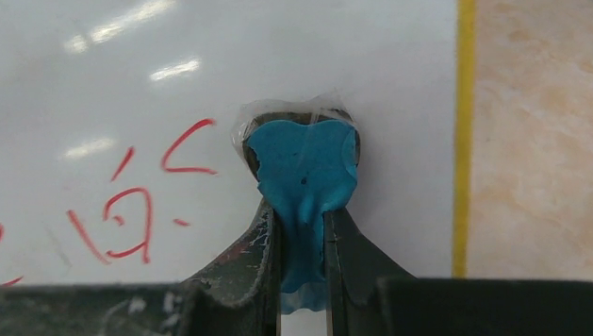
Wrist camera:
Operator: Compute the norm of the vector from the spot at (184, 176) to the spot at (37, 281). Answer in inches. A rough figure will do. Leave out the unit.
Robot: 3
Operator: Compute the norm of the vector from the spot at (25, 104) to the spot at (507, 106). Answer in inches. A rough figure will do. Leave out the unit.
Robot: 13
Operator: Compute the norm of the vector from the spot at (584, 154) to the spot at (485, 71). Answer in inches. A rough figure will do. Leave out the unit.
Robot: 4
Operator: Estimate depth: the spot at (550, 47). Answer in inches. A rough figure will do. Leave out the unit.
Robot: 14
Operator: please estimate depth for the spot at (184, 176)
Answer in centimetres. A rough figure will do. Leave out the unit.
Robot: 14
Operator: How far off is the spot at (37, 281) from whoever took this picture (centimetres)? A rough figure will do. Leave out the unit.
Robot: 16
